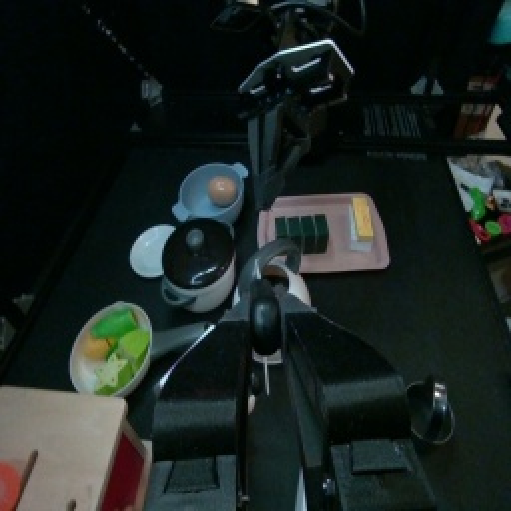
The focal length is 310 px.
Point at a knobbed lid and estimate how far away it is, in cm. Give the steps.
Pixel: (196, 254)
Edge pixels: (164, 253), (232, 253)
Span in pixels = 232 - 164 = 68 px
True span ≈ 9.3 cm
Depth = focal length × true span / span in pixels = 310 × 9.3 / 68 = 42.4 cm
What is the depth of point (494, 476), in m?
0.332
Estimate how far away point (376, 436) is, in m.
0.072
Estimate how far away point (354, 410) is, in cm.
7.1
